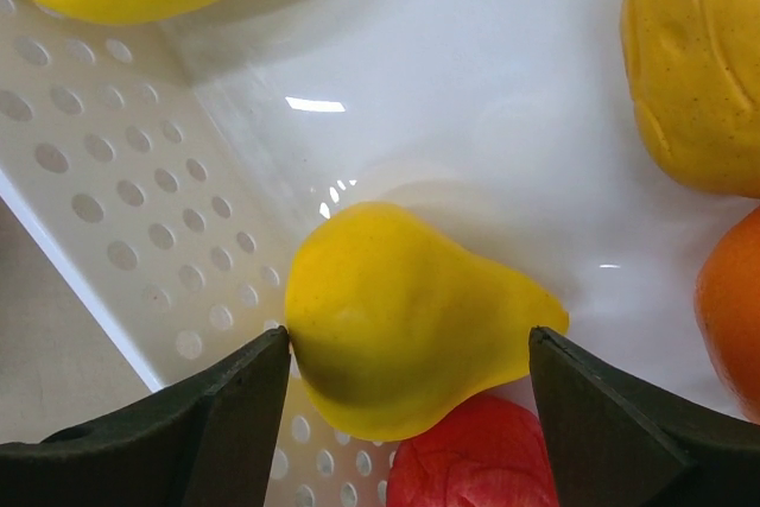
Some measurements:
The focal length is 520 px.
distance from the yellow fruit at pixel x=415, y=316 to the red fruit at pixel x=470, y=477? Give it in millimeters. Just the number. 56
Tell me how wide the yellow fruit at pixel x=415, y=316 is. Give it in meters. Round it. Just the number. 0.07
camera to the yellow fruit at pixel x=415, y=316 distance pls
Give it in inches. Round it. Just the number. 5
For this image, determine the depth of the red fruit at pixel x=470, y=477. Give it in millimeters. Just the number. 154
